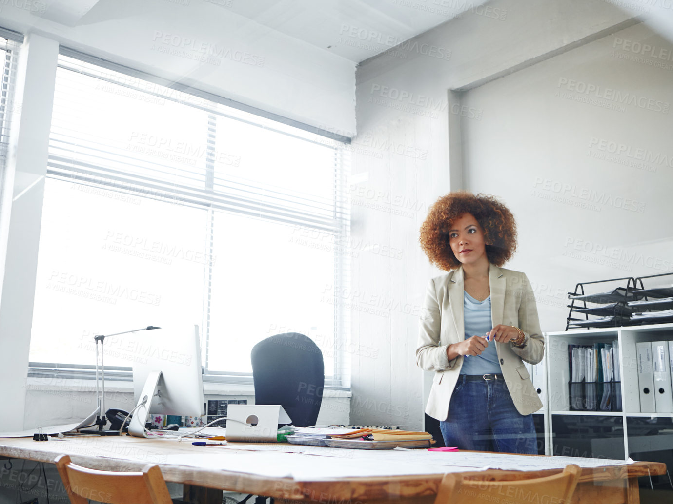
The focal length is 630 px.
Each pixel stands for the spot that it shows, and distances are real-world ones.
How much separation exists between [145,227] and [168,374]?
5.28 ft

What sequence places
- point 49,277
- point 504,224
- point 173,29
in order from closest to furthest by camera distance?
1. point 504,224
2. point 49,277
3. point 173,29

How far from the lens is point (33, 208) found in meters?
3.23

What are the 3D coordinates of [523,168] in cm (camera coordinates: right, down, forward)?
(114, -51, 385)

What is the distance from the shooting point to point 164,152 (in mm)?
3912

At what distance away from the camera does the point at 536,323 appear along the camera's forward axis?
2241mm

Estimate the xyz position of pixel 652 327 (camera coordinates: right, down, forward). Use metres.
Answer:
(1.35, 0.32, 2.69)

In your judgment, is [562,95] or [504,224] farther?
[562,95]

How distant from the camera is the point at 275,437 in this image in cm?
208

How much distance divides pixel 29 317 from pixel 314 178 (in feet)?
7.48

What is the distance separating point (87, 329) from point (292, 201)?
5.66 ft

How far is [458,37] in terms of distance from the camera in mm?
4217

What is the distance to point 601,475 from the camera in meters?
1.30

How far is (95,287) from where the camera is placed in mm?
3498

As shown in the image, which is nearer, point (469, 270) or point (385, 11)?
point (469, 270)

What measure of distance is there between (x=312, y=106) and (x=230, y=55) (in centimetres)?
71

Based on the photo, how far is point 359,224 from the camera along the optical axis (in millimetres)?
4747

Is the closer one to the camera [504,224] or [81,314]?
[504,224]

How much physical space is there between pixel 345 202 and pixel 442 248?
2329 millimetres

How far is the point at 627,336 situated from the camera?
2813 millimetres

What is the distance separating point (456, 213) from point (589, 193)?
1.35 m

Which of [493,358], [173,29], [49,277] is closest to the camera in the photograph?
[493,358]

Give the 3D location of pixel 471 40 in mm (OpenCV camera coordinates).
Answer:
(880, -1382, 4123)
